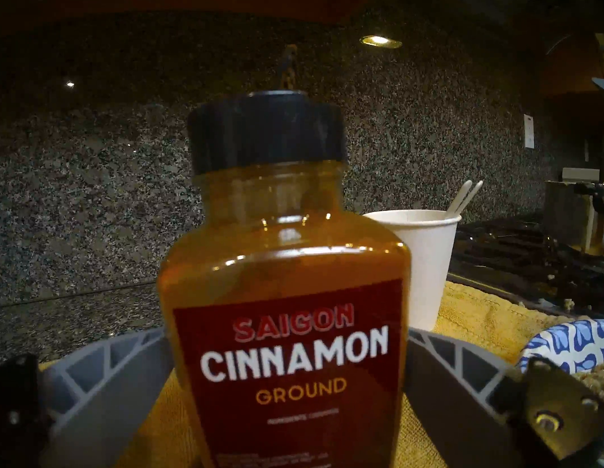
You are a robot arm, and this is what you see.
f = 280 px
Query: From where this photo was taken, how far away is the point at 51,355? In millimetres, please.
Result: 219 millimetres.
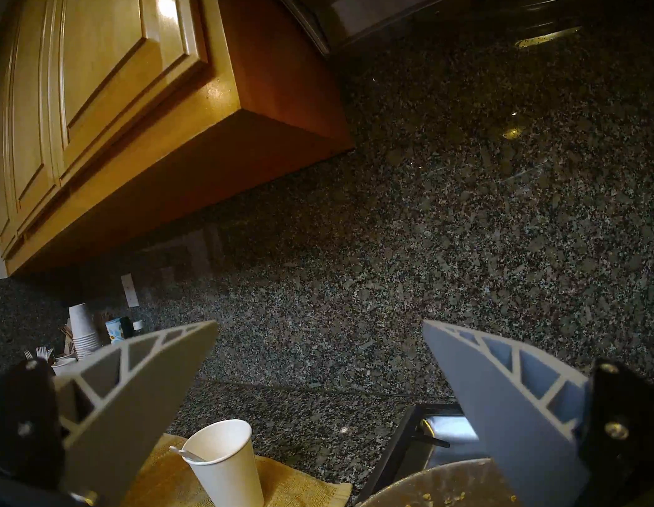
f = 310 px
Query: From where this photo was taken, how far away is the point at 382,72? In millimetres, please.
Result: 467 millimetres.
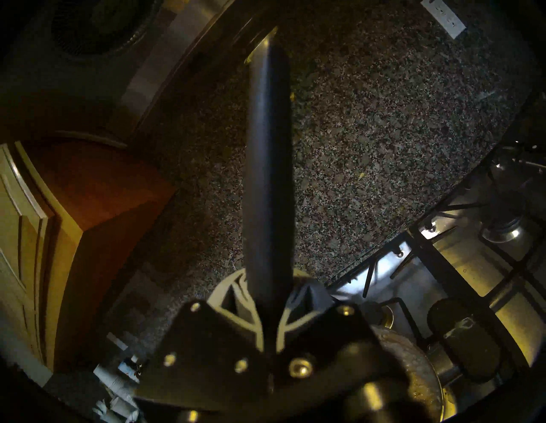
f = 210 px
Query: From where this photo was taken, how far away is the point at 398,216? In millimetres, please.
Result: 471 millimetres.
